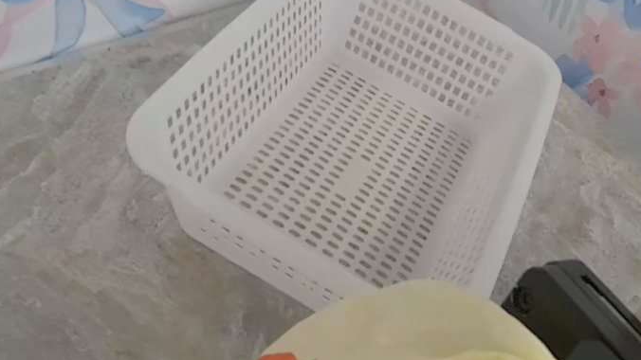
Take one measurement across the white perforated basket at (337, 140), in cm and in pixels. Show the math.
Real size ≈ 26.5 cm
Edges: (203, 47), (513, 229)
Size in the image = √((513 - 203)² + (229 - 47)²) = 359 px
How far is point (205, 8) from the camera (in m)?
0.700
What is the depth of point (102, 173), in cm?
51.9
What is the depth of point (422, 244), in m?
0.559
